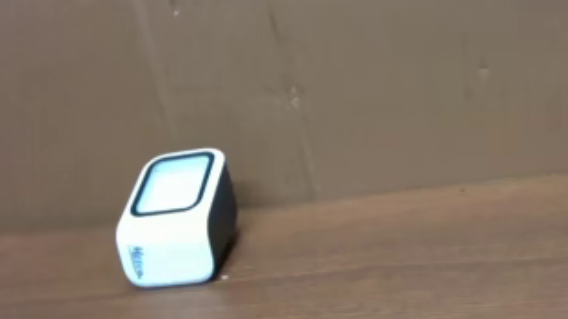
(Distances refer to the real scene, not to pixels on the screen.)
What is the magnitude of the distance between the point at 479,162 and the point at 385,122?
0.106m

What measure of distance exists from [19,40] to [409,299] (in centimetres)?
50.9

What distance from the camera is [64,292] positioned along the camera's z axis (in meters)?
0.581

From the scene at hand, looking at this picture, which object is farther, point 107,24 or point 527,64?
point 107,24

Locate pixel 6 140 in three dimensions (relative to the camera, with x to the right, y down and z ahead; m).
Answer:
(-0.328, -0.021, 0.737)

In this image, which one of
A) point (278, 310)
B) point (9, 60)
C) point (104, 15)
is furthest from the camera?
point (9, 60)

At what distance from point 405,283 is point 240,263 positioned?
0.552ft

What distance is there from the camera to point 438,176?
612mm

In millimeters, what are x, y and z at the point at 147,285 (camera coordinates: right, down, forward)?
(-123, 116, 544)

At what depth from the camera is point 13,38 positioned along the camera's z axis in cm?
68.0

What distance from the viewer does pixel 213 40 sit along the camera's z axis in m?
0.621

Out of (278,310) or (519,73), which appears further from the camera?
(519,73)

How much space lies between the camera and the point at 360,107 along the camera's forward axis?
606mm

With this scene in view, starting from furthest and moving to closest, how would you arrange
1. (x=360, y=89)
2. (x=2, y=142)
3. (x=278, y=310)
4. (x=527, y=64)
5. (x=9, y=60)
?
(x=2, y=142), (x=9, y=60), (x=360, y=89), (x=527, y=64), (x=278, y=310)

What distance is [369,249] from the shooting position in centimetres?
52.1

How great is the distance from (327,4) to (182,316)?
1.043 feet

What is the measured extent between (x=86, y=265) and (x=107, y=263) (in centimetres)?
2.6

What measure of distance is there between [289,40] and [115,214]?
0.314 meters

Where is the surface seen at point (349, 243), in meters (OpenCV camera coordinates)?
(0.062, 0.079, 0.541)

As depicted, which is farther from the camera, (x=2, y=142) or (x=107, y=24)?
(x=2, y=142)

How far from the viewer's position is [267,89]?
24.61 inches

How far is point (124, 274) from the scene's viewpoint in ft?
1.935

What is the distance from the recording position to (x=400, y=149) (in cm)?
61.2
